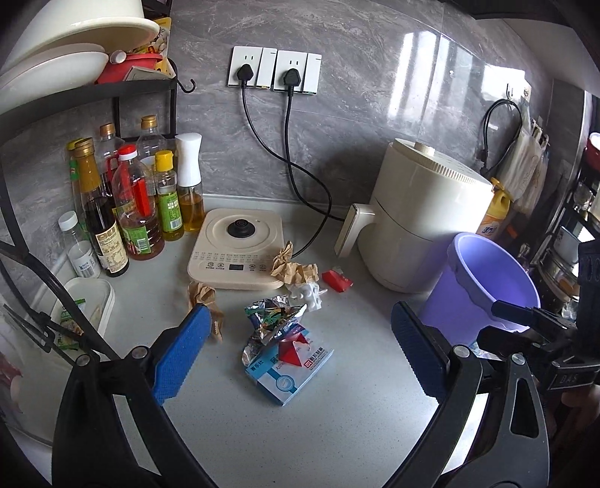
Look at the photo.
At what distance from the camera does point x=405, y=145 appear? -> Somewhere near 33.5 cm.
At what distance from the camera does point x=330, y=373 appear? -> Somewhere near 27.6 cm.
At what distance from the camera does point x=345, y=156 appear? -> Somewhere near 48.2 cm.
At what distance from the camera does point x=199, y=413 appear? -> Somewhere near 20.0 cm.
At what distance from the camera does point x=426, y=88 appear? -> Somewhere near 38.0 cm.
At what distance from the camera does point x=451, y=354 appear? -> Somewhere near 6.5 cm.
